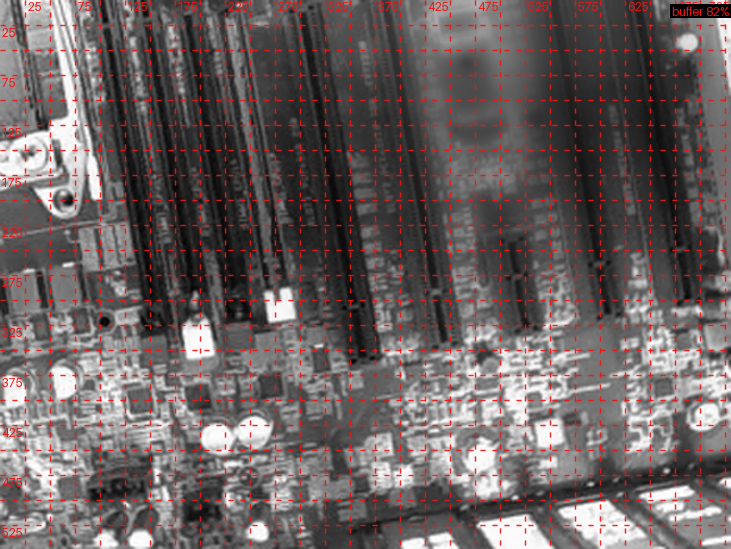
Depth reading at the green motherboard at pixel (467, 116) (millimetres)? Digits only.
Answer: 219
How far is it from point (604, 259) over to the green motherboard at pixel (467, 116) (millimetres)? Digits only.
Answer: 49
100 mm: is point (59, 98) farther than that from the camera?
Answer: yes
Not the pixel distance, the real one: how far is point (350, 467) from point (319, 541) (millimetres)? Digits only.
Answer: 21
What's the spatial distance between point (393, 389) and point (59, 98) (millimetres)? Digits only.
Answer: 113
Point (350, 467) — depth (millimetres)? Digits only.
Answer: 223
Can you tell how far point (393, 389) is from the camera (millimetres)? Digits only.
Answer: 222
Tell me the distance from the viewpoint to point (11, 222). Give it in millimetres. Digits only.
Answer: 208
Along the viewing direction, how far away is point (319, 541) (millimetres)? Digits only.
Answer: 223
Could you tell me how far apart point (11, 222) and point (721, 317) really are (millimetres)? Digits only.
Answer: 179
